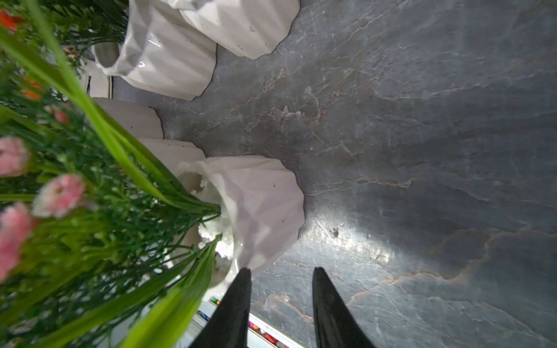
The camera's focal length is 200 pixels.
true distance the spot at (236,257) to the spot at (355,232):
3.7 in
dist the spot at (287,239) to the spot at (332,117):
3.8 in
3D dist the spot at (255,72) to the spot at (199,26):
2.3 in
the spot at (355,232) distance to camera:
6.0 in
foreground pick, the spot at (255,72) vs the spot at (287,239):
the spot at (287,239)
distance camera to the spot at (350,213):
6.1 in
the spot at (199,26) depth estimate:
5.8 in
